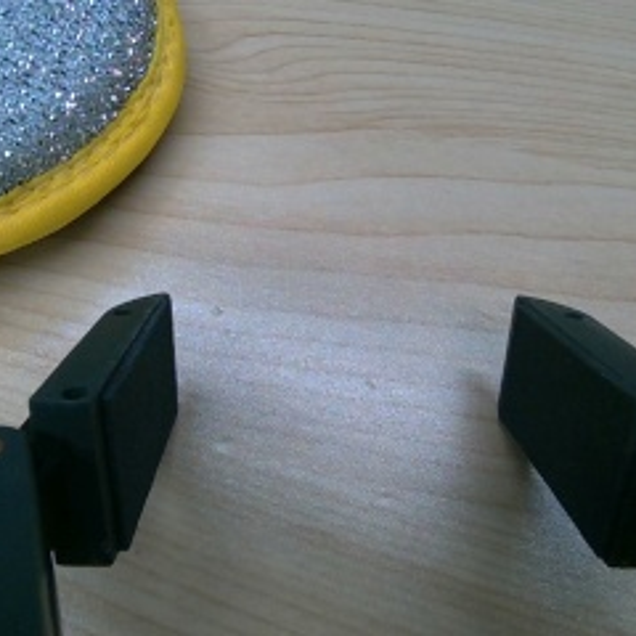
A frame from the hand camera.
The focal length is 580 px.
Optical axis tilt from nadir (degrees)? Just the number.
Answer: 28
